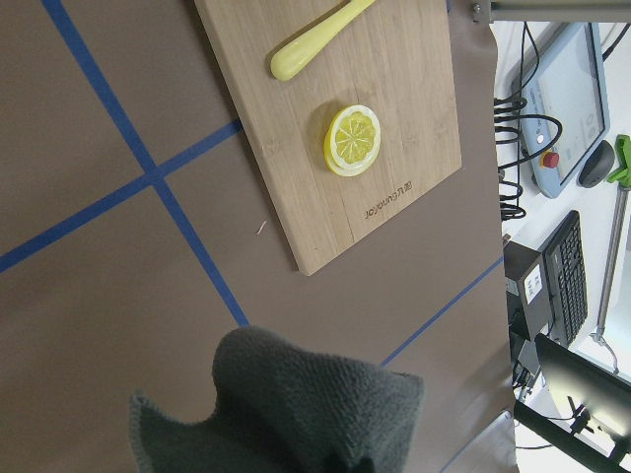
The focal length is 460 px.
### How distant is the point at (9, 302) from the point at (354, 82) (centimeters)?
Best guess: 32.2 cm.

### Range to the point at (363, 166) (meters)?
The camera is 0.428 m from the point at (363, 166).

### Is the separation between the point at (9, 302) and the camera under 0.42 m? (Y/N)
Y

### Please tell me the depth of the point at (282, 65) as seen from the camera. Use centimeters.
Roughly 35.4 cm.

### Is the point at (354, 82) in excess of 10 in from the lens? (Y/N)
Y

